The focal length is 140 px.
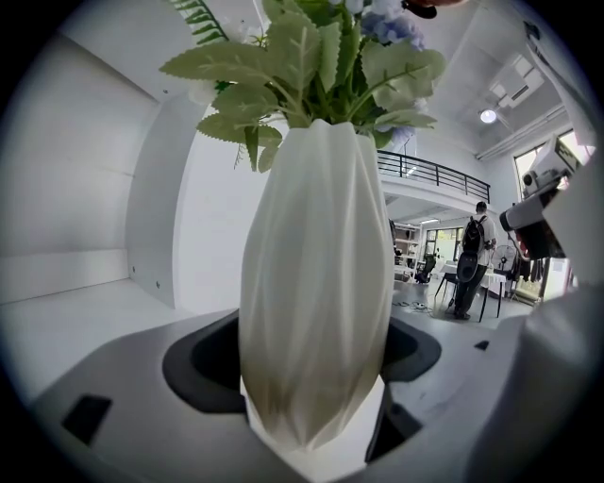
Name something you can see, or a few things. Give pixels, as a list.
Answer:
- white ribbed vase [316,302]

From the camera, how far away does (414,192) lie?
3.595 m

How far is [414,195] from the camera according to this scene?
11.842 feet
